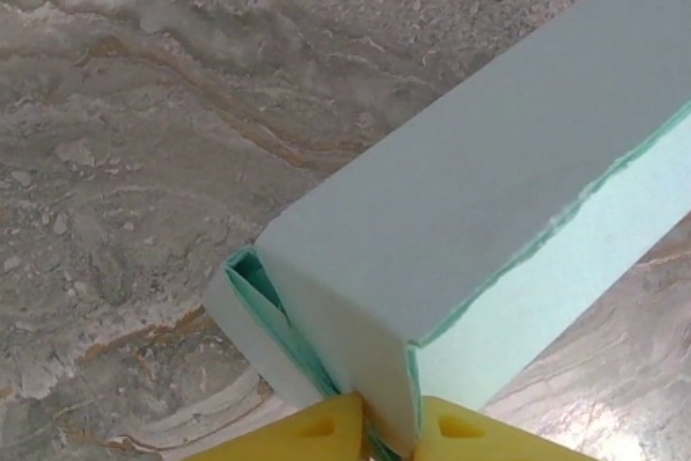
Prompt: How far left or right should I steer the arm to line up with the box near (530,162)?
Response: 20 millimeters to the right

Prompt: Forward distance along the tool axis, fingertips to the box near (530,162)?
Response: roughly 14 millimeters

